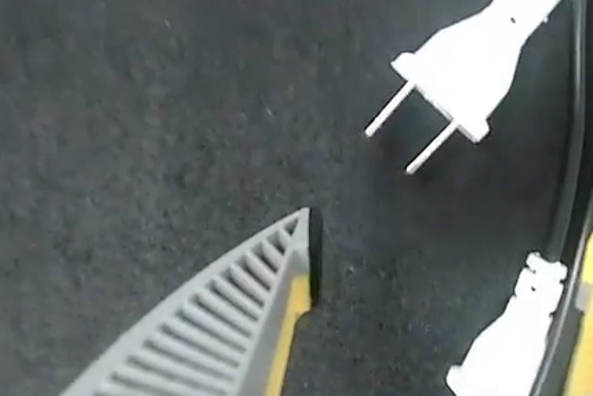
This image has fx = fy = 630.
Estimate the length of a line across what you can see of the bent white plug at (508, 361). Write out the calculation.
True size ~ 1.7 cm
Edges: (470, 346), (535, 372)
Size in pixels = sqrt((535 - 470)**2 + (372 - 346)**2) = 70 px
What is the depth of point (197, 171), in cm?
14.7
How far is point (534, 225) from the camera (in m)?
0.144
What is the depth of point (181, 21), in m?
0.140
